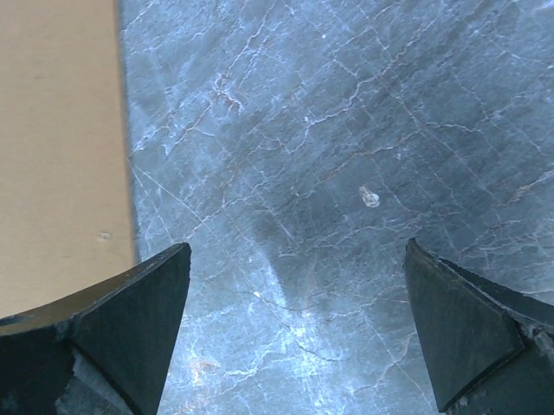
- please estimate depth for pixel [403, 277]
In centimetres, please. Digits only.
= 15.0
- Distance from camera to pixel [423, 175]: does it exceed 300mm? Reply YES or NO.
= NO.
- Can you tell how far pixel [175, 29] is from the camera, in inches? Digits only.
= 7.7
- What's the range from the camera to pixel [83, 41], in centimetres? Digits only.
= 22.1
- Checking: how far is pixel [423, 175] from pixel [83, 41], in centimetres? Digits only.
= 20.3
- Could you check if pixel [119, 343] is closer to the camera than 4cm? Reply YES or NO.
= NO.
